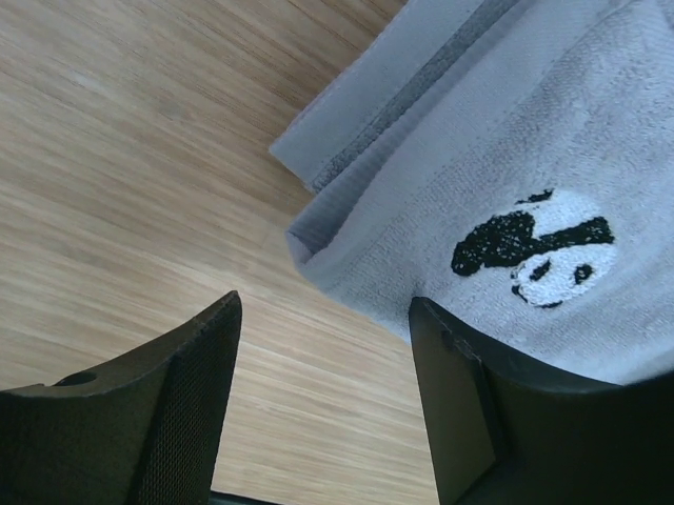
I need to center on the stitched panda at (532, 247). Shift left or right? Right, that's it.
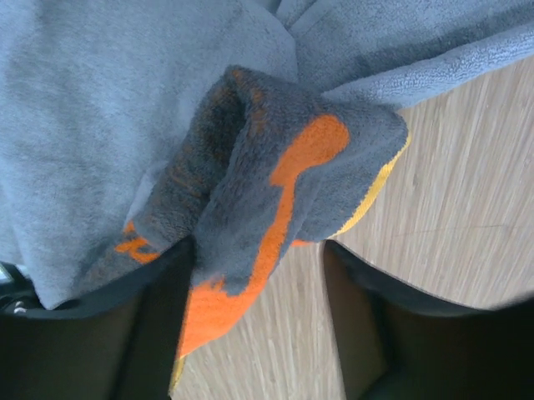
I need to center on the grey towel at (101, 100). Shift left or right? Left, that's it.
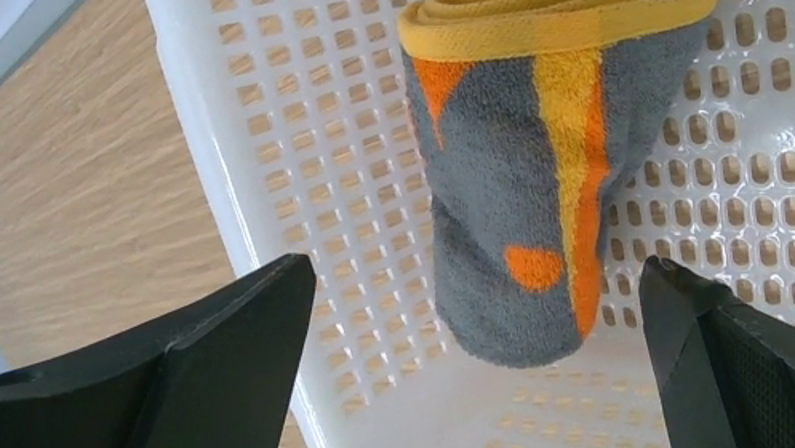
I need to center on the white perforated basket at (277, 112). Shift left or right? Left, that's it.
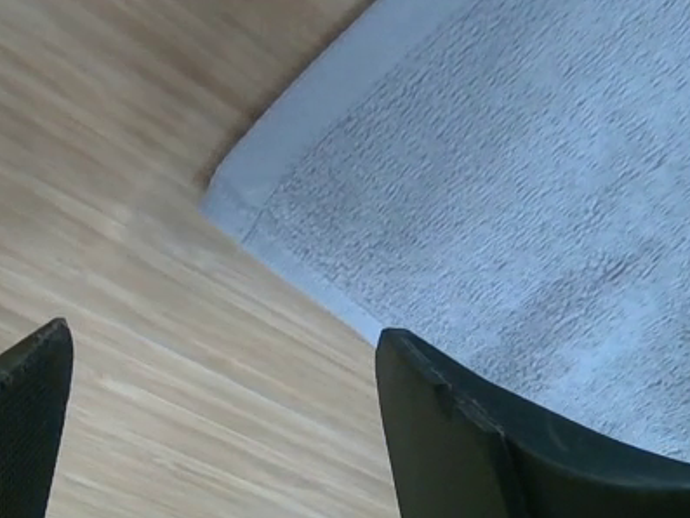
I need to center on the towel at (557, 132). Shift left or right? Right, that's it.
